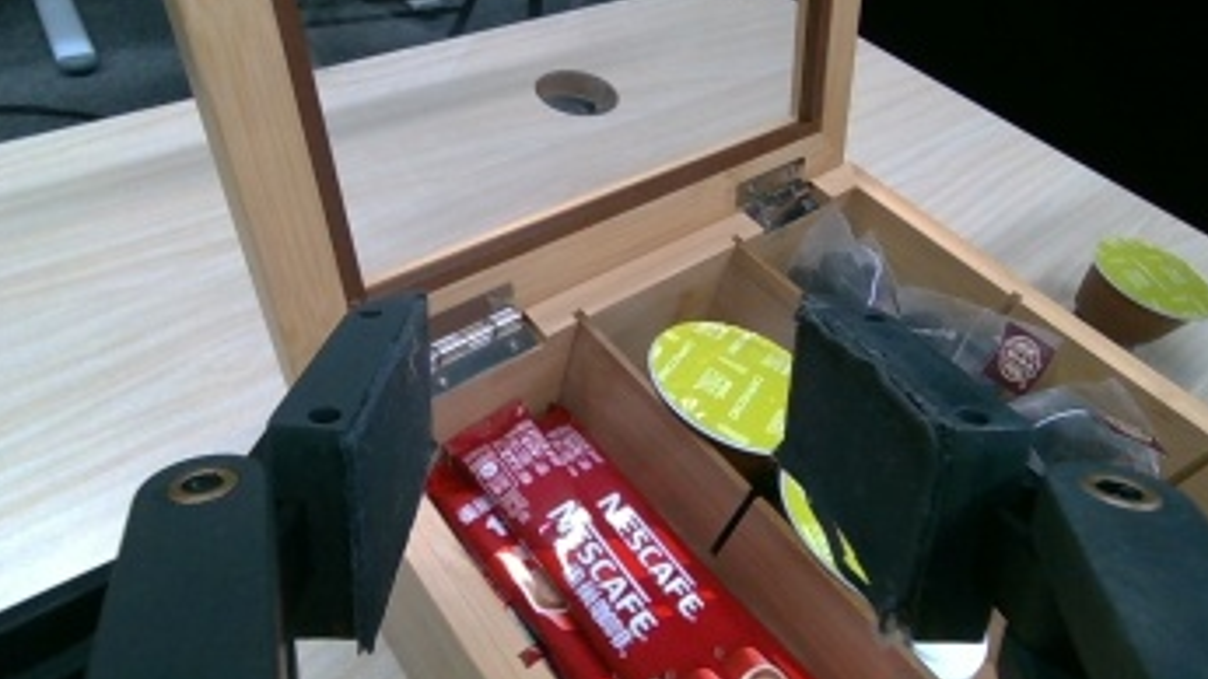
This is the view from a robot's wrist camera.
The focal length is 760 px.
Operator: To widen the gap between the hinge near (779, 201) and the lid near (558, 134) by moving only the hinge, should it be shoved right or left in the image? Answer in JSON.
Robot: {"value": "right"}
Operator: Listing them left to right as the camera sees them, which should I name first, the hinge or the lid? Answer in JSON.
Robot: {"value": "the lid"}
